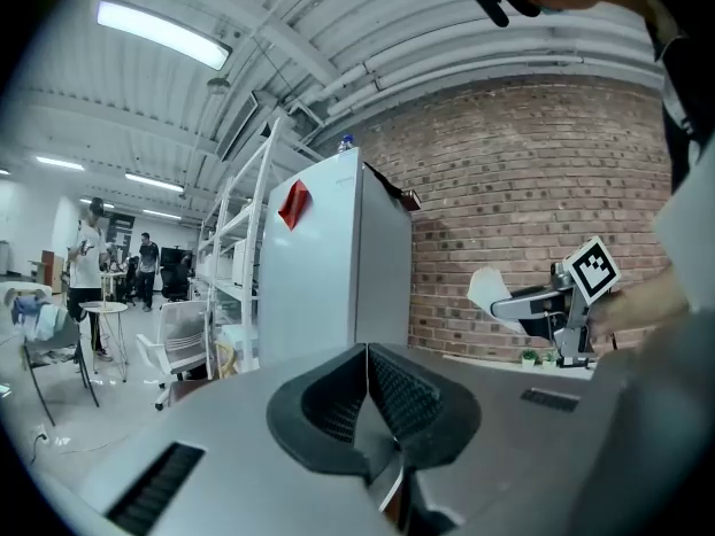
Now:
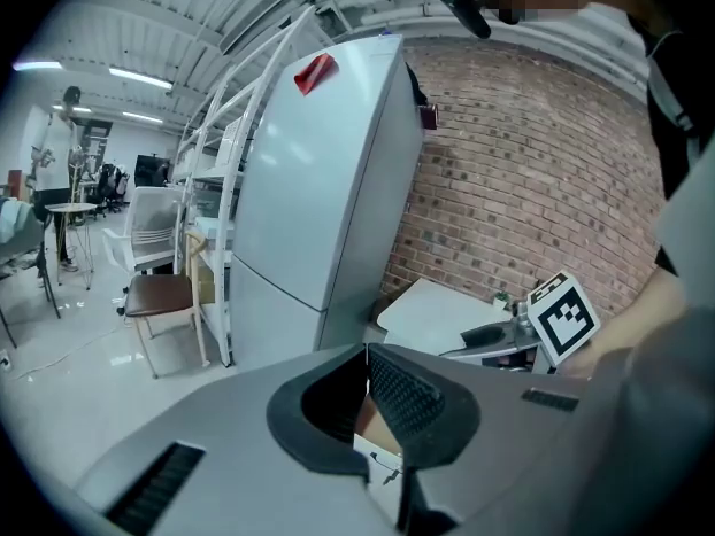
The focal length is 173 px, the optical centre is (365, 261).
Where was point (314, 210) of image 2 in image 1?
[321, 346]
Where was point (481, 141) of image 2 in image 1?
[466, 204]
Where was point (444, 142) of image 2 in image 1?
[432, 216]
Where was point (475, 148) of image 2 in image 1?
[462, 213]
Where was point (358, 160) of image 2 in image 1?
[347, 302]
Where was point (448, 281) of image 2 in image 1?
[472, 352]
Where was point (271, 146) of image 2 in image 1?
[275, 275]
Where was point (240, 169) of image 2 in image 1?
[254, 293]
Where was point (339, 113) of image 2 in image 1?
[322, 252]
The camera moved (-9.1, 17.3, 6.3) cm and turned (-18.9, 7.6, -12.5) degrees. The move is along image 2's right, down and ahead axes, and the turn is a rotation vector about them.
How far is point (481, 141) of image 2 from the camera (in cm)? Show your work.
In image 1: (466, 204)
Lens distortion: too large to triangulate
Depth ≈ 70.3 cm
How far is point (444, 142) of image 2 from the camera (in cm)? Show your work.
In image 1: (432, 216)
Lens distortion: too large to triangulate
Depth ≈ 78.8 cm
